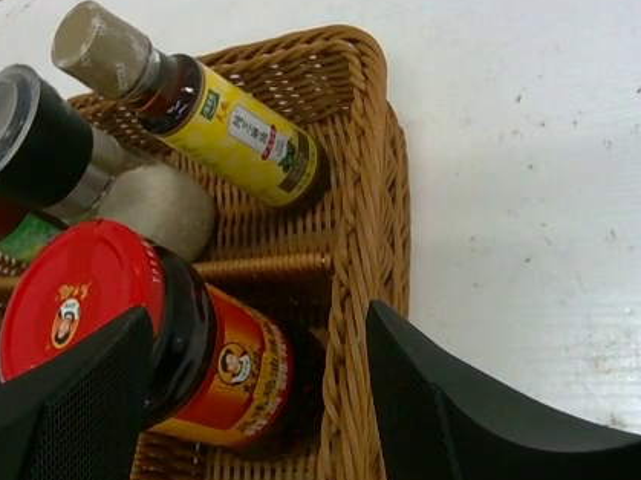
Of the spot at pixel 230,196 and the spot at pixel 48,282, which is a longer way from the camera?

the spot at pixel 230,196

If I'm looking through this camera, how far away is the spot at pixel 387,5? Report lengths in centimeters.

37.5 cm

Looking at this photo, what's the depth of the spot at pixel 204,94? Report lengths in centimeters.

24.6 cm

